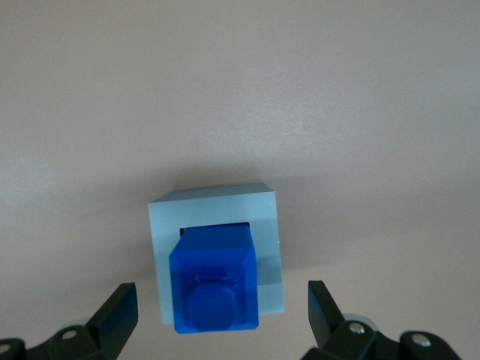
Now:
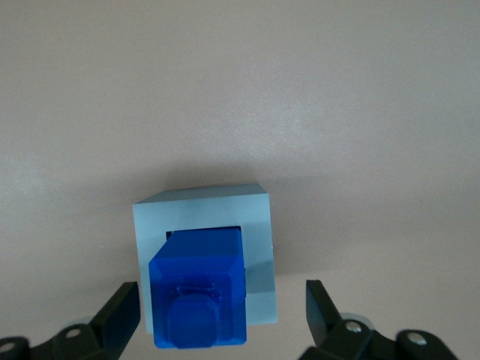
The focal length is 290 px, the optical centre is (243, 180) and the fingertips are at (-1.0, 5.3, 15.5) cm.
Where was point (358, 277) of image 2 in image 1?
[359, 270]
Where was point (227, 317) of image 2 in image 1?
[241, 304]
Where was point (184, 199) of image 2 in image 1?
[196, 197]
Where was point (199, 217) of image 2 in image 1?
[210, 215]
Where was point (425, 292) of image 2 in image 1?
[424, 284]
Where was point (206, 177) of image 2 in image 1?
[214, 177]
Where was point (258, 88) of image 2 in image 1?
[261, 92]
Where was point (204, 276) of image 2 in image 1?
[220, 267]
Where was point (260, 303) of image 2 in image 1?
[269, 294]
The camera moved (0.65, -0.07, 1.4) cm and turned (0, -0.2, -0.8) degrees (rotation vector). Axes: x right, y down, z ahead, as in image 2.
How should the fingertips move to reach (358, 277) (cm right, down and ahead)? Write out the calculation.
Same point in image 1: (359, 270)
Lens distortion: small
With the camera's turn undone = (359, 270) rotated by (0, 0.2, 0.8) degrees = (359, 272)
Shift in y = 272 - 277 = -5 px, too small to triangulate
Depth ~ 28.4 cm
Right of the camera ~ 11.4 cm
Down from the camera ~ 9.6 cm
Offset = (right, down, depth) - fingertips = (11.4, 9.6, 28.4) - (-1.0, 5.3, 15.5) = (12.4, 4.3, 12.9) cm
Is that point where the fingertips would close? no
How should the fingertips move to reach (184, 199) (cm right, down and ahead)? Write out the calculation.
Same point in image 1: (196, 197)
Lens distortion: small
With the camera's turn undone = (196, 197) rotated by (0, 0.2, 0.8) degrees = (197, 196)
Shift in x = 197 - 184 = 13 px
Pixels from centre = 197 - 243 = -46 px
Depth = (focal length * move right - pixels from centre * move ahead) / shift = (290 * 0.65 - (-46) * 1.4) / 13 = (188.5 - (-64.4)) / 13 = 252.9 / 13 = 19.5 cm
Right of the camera = (x - centre x) * depth / focal length = (184 - 243) * 19.5 / 290 = -4.0 cm
Down from the camera = (y - centre y) * depth / focal length = (199 - 180) * 19.5 / 290 = 1.3 cm
Offset = (right, down, depth) - fingertips = (-4.0, 1.3, 19.5) - (-1.0, 5.3, 15.5) = (-3.0, -4.0, 4.0) cm
Is that point where the fingertips would close? no
